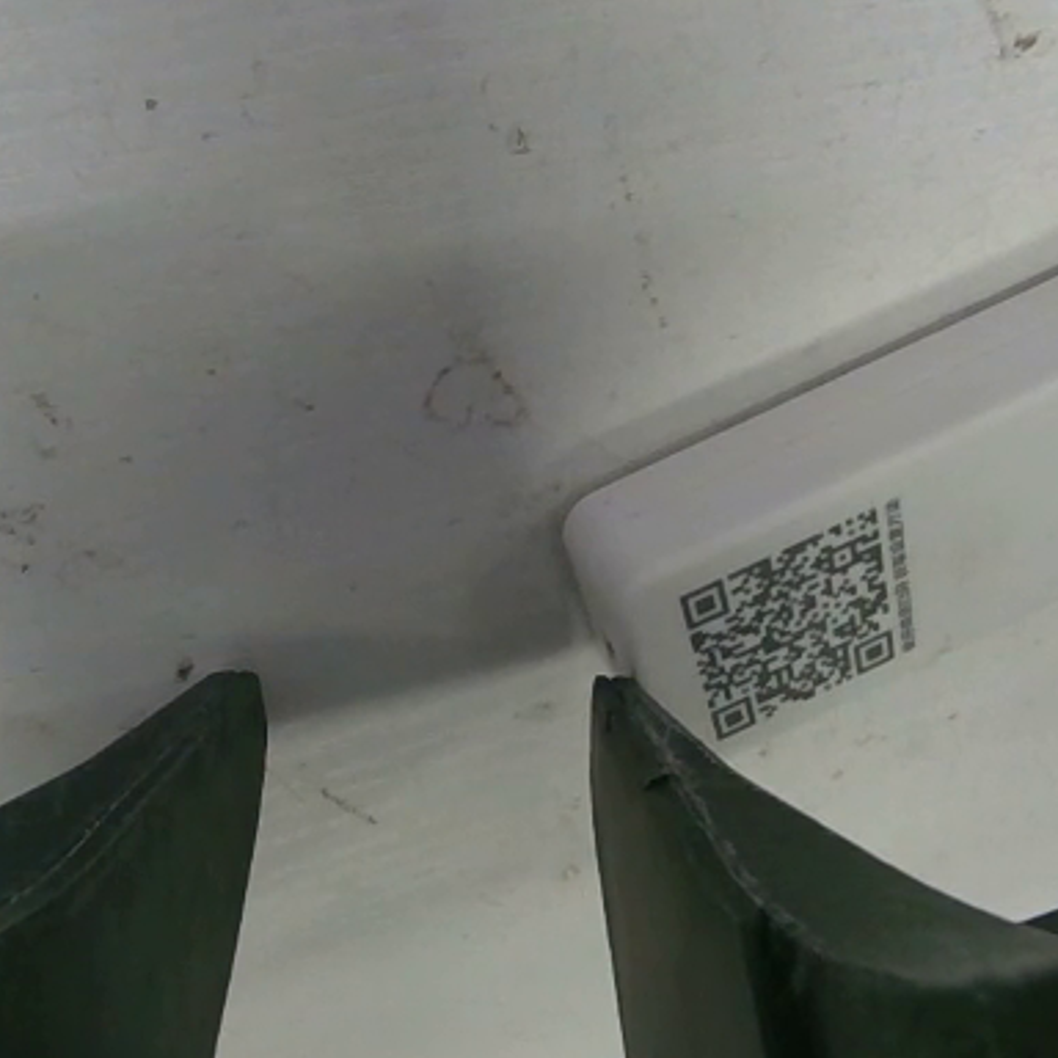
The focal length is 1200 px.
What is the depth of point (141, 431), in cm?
12.8
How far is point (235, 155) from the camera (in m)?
0.12
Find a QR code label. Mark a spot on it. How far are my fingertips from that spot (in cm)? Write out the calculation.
Where the fingertips would meet: at (423, 693), depth ≈ 14.9 cm
QR code label: at (800, 624), depth ≈ 14.2 cm
Ahead = object depth − fingertip depth = 14.2 − 14.9 = -0.7 cm
Right of the fingertips ≈ 4.5 cm
Down from the fingertips ≈ -0.9 cm
Distance = √(ahead² + right² + down²) = √((-0.7)² + 4.5² + (-0.9)²) = 4.6 cm
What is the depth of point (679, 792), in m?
0.10
